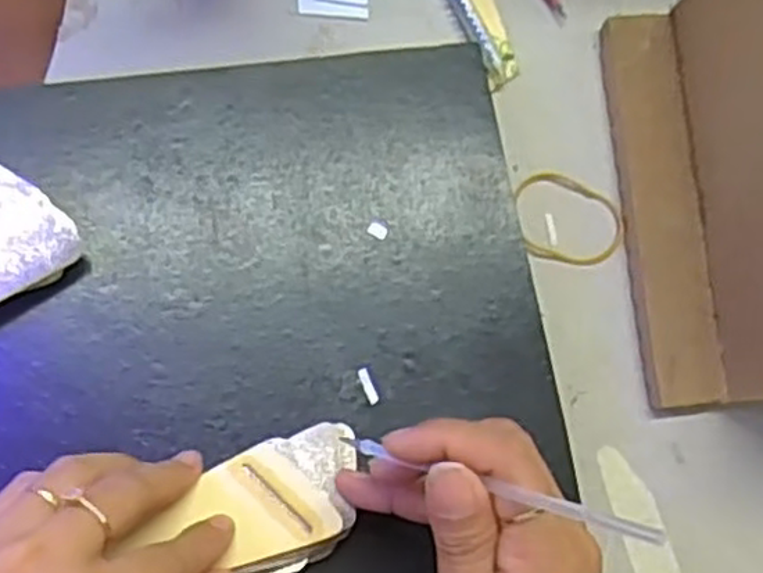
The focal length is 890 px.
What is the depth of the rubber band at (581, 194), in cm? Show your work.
Opposite edges: (522, 233), (623, 233)
True size ≈ 4.6 cm
Size in pixels = 623 - 522 = 101 px
Depth = focal length · true size / size in pixels = 890 · 4.6 / 101 = 40.5 cm
